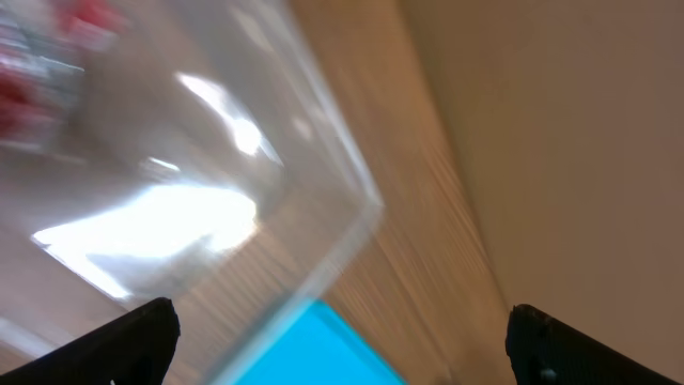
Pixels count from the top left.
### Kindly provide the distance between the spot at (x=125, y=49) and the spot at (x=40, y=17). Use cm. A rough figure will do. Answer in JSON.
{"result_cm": 4}

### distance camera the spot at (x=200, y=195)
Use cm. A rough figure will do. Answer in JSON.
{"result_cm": 27}

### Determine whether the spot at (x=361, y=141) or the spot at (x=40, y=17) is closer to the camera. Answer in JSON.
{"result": "spot at (x=40, y=17)"}

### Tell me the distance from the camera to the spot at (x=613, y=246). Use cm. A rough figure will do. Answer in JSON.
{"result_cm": 39}

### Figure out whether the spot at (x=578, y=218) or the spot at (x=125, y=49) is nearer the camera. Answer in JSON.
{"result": "spot at (x=125, y=49)"}

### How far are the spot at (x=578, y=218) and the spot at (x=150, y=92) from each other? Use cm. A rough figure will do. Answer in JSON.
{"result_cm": 45}

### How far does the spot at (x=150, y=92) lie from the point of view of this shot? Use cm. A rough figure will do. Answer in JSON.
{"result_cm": 24}

